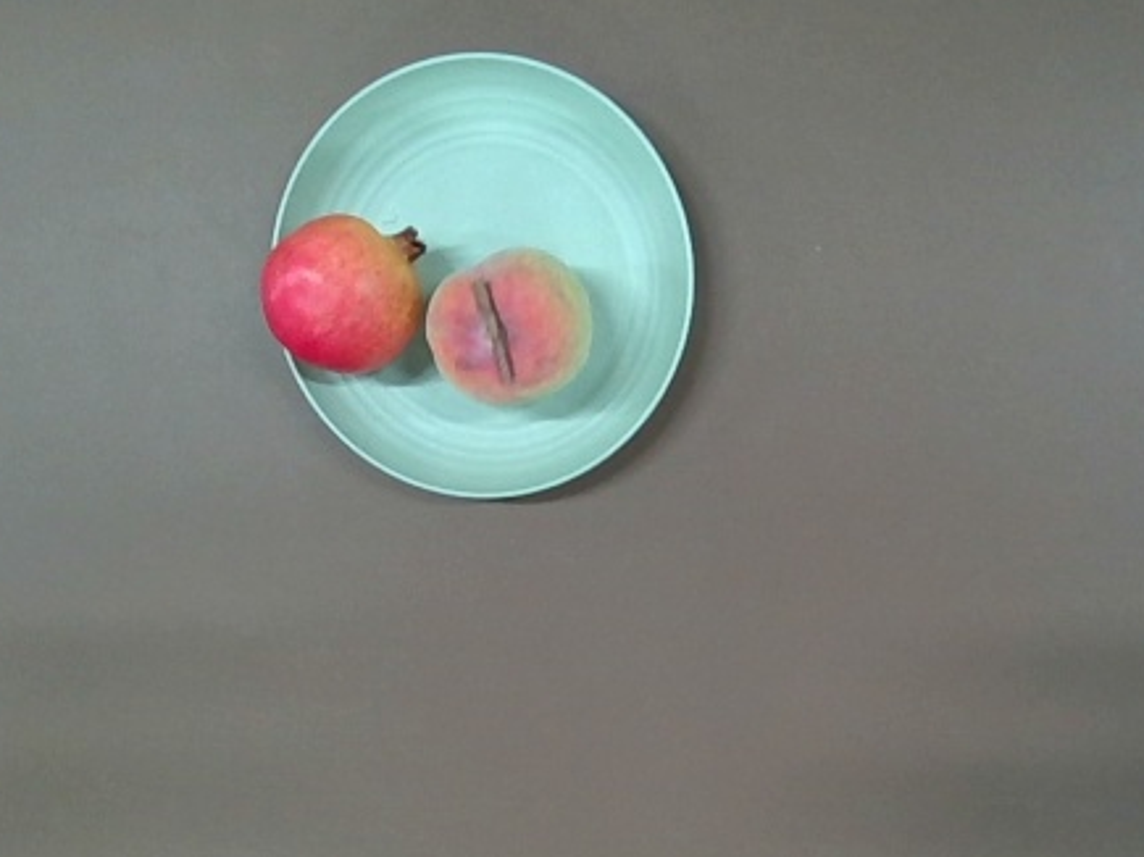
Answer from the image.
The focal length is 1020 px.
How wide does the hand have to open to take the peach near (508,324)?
79 millimetres
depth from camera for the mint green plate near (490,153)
544 millimetres
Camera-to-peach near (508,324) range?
485 millimetres
